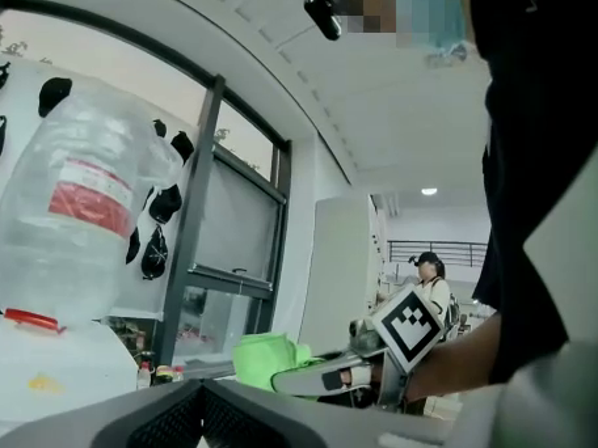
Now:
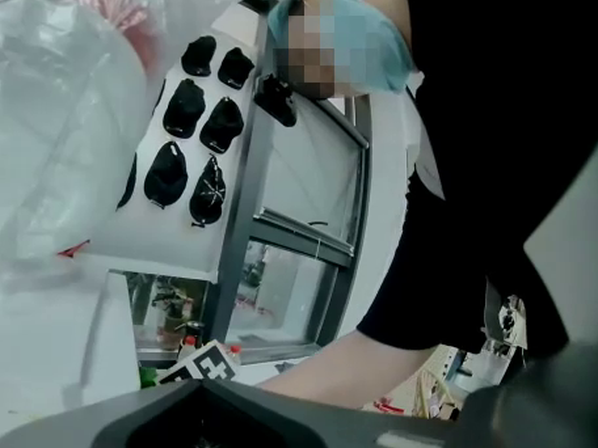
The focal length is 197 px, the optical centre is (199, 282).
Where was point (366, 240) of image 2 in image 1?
[282, 277]
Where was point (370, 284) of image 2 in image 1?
[285, 314]
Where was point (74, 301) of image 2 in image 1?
[103, 341]
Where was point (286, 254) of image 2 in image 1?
[218, 292]
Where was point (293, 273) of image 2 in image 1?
[228, 305]
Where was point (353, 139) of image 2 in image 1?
[272, 198]
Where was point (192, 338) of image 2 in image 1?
[146, 363]
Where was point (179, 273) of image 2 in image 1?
[132, 314]
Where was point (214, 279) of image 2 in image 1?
[160, 318]
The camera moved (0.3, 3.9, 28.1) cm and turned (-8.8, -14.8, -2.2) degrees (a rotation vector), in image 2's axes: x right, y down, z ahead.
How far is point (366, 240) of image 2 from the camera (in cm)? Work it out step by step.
In image 1: (282, 277)
Lens distortion: too large to triangulate
Estimated depth: about 101.3 cm
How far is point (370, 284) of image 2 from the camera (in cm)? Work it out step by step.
In image 1: (285, 314)
Lens distortion: too large to triangulate
Estimated depth: about 97.1 cm
